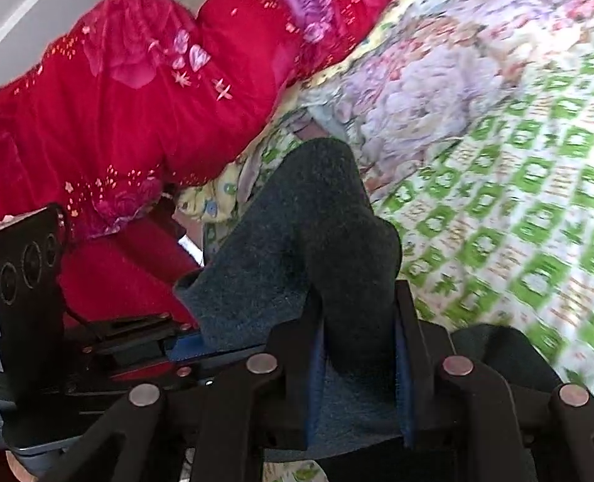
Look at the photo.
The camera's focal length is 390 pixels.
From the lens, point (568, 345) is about 20 centimeters away.
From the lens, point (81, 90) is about 45 centimeters away.
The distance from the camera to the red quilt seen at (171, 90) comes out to 47 centimeters.
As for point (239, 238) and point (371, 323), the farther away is point (239, 238).
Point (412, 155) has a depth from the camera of 47 centimeters.
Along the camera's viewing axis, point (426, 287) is 34 centimeters out.
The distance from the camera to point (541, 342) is 22 centimeters.
